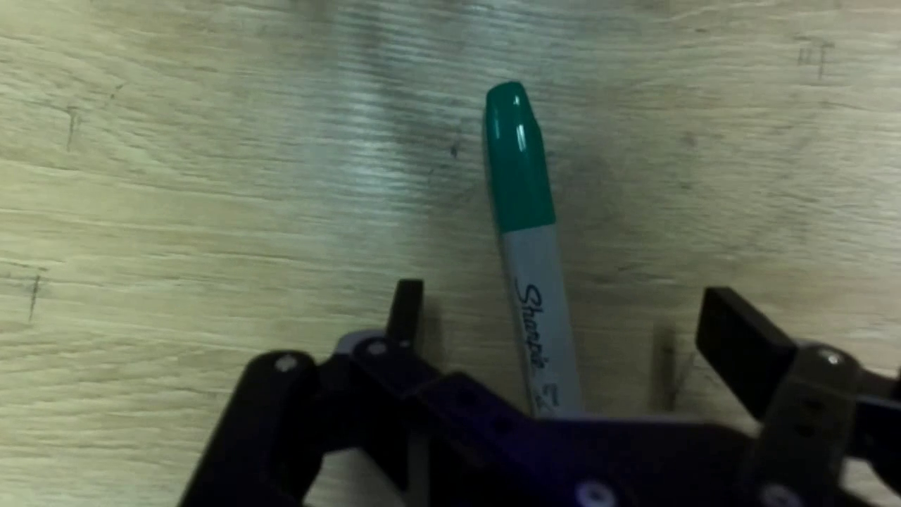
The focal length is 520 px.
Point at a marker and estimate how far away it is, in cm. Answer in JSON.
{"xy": [533, 253], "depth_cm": 17.4}
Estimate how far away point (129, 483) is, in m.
0.190
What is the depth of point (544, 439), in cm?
8.0
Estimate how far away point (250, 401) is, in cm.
9.7
